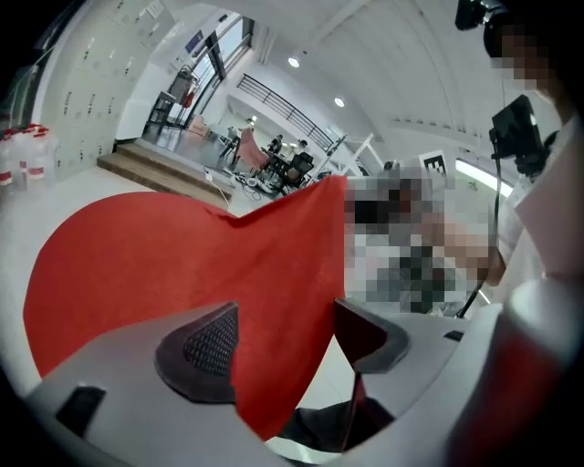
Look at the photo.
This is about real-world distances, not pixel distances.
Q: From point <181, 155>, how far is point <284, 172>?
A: 1.9 m
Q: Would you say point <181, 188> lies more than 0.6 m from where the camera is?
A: Yep
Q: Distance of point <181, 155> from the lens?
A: 1.5 m
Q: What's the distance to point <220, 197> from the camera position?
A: 1.7 m
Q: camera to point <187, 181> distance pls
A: 1.4 m
